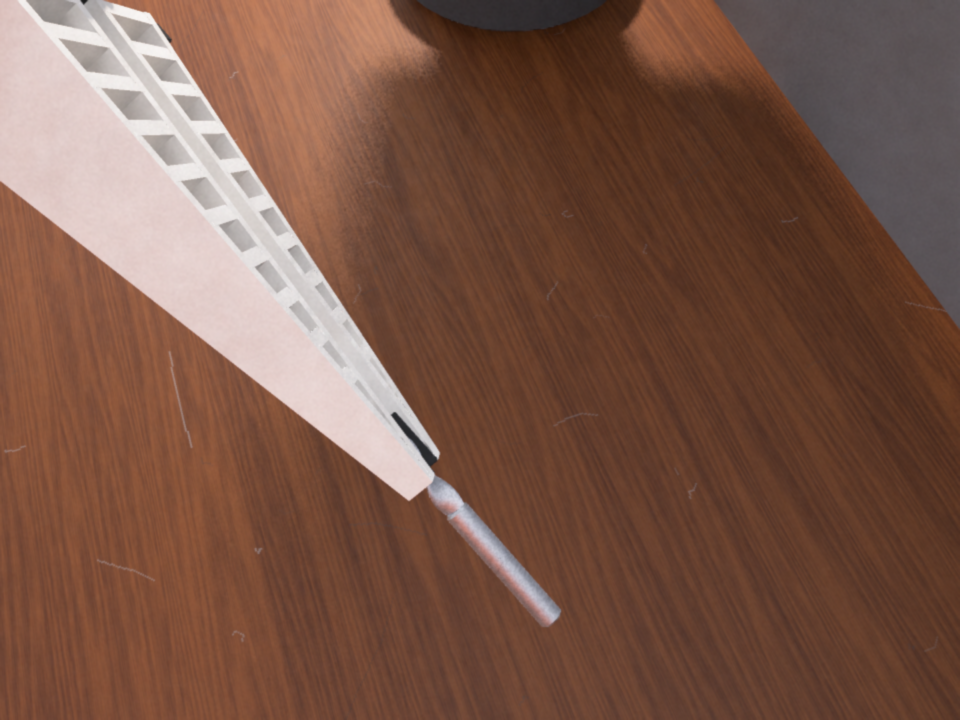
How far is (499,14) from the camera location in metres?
0.557

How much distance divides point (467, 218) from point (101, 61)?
0.312 meters

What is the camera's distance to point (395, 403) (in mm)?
218

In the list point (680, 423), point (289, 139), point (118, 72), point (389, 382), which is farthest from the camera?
point (289, 139)

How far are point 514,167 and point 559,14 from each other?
0.108m

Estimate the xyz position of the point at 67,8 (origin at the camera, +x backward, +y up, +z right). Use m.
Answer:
(-0.189, 0.065, -0.076)

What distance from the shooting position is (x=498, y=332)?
1.511 ft

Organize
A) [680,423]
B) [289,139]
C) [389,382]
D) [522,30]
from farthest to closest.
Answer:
[522,30] → [289,139] → [680,423] → [389,382]

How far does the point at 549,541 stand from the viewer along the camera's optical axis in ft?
1.332

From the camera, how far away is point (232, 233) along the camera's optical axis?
0.651ft

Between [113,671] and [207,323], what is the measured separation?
242 millimetres

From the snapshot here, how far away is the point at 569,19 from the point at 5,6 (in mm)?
444

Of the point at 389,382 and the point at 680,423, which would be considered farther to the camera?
the point at 680,423

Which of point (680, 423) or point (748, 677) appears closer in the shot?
point (748, 677)

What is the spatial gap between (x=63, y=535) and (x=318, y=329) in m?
0.259

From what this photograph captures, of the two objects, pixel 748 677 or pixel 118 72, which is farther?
pixel 748 677

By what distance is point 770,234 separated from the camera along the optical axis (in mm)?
491

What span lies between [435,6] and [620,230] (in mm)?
182

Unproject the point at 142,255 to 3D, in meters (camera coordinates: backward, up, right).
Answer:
(-0.182, 0.019, -0.060)

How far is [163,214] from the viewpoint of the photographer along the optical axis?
180 mm

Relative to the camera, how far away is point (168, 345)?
0.458 m

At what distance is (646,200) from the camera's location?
1.650 feet

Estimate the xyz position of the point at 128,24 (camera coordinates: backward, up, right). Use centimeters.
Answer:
(-21.8, 7.2, -7.5)
